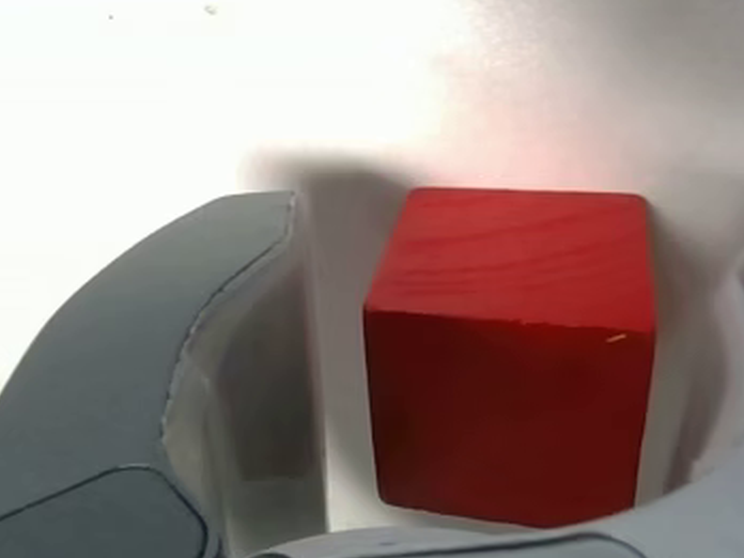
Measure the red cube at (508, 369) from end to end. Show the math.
True size ≈ 5.4 cm
Edges: (504, 519), (513, 190)
Apparent size = √((513 - 504)² + (519 - 190)²) = 329 px
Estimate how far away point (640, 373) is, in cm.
11.1
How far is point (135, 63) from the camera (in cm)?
15.5
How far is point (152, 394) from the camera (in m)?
0.084
